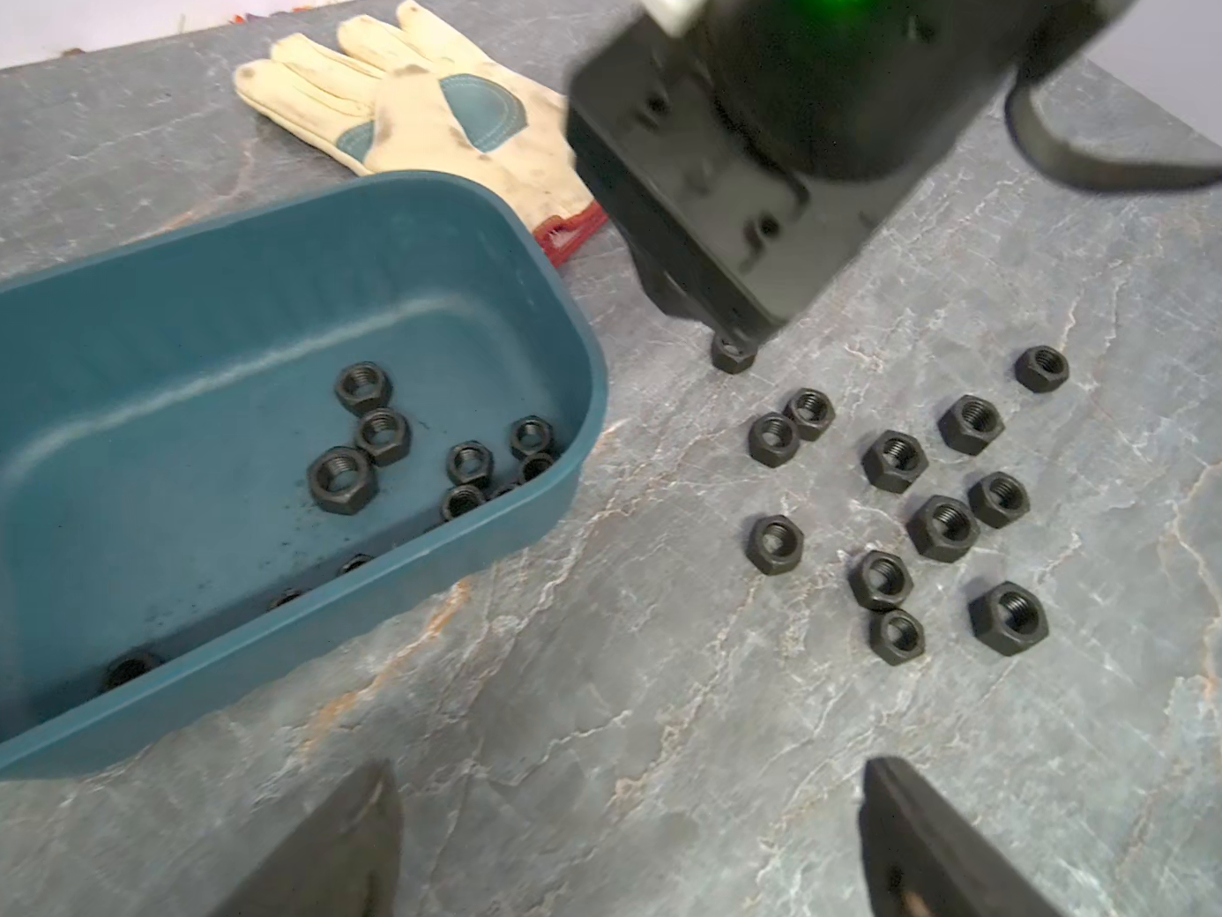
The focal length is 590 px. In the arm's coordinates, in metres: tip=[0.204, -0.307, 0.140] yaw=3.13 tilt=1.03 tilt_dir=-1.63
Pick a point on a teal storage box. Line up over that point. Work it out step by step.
Teal storage box: at (43, 506)
Spot straight below the gripper: (592, 823)
Offset right in the picture ≈ -0.224 m
Offset up in the picture ≈ 0.102 m
Picture right, in the arm's axes = (cos(yaw), sin(yaw)) = (cos(3.13), sin(3.13)) = (-1.000, 0.012)
Picture up, in the arm's axes = (-sin(yaw), cos(yaw)) = (-0.012, -1.000)
Move = offset right · picture right + offset up · picture up = -0.224 · (-1.000, 0.012) + 0.102 · (-0.012, -1.000) = (0.223, -0.105) m
Goal = tip + move = (0.204, -0.307) + (0.223, -0.105) = (0.427, -0.412) m
Length of the move = √(0.223² + (-0.105)²) = 0.246 m
Lined up before the move (within 0.02 m)? 0.246 ≥ 0.02, so no
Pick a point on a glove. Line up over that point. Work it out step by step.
Glove: at (407, 101)
Spot straight below the gripper: (592, 823)
Offset right in the picture ≈ -0.120 m
Offset up in the picture ≈ 0.345 m
Picture right, in the arm's axes = (cos(yaw), sin(yaw)) = (cos(3.13), sin(3.13)) = (-1.000, 0.012)
Picture up, in the arm's axes = (-sin(yaw), cos(yaw)) = (-0.012, -1.000)
Move = offset right · picture right + offset up · picture up = -0.120 · (-1.000, 0.012) + 0.345 · (-0.012, -1.000) = (0.116, -0.346) m
Goal = tip + move = (0.204, -0.307) + (0.116, -0.346) = (0.320, -0.653) m
Length of the move = √(0.116² + (-0.346)²) = 0.365 m
Lined up before the move (within 0.02 m)? 0.365 ≥ 0.02, so no
